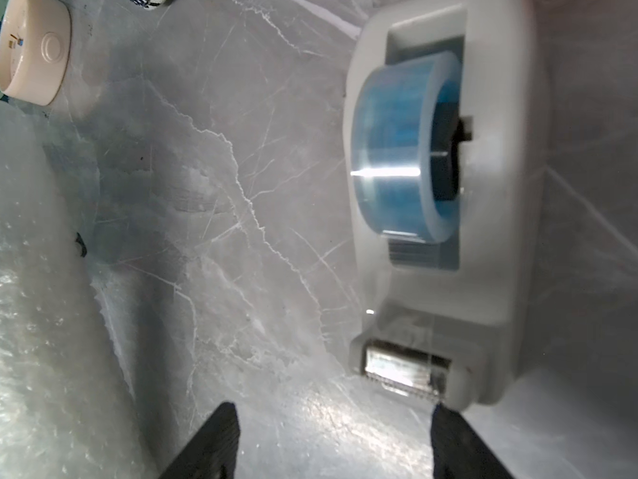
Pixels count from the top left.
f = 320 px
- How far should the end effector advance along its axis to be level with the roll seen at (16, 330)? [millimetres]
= 62
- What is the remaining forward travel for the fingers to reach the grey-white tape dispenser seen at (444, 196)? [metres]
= 0.022
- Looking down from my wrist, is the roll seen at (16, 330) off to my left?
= Yes.
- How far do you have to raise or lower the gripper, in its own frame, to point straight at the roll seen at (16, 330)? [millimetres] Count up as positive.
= -24
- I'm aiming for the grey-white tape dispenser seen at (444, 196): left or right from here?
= right
